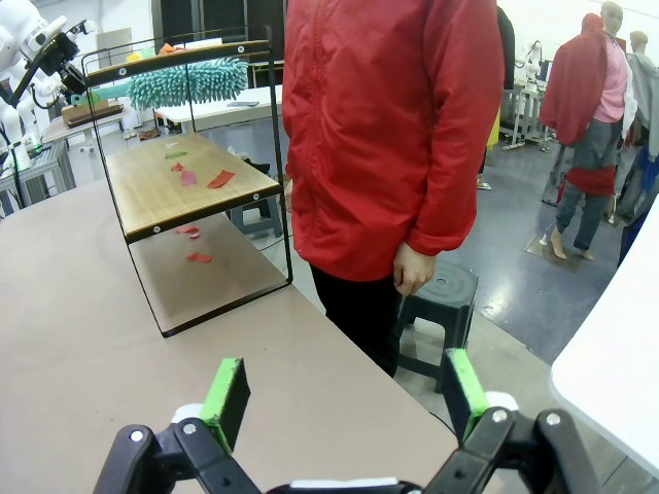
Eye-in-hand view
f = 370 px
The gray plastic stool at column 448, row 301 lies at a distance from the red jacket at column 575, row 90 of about 150.3 cm.
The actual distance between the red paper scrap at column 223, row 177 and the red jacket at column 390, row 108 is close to 26.0 cm.
